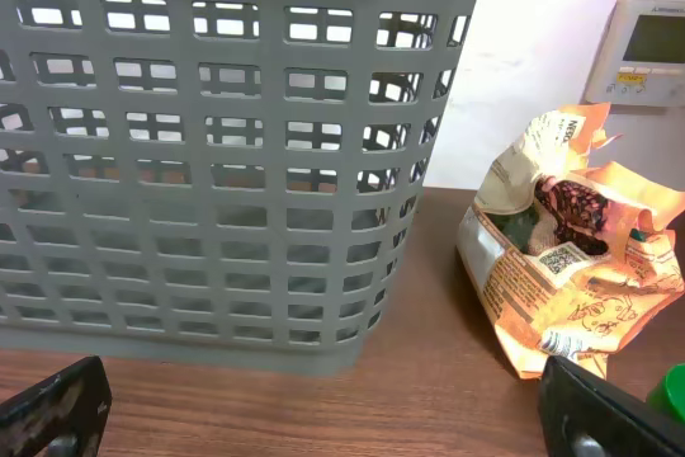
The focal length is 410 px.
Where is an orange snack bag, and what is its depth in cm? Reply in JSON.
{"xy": [565, 245], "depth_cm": 29.3}
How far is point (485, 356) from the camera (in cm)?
33.0
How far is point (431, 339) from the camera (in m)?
0.342
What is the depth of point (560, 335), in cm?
29.7
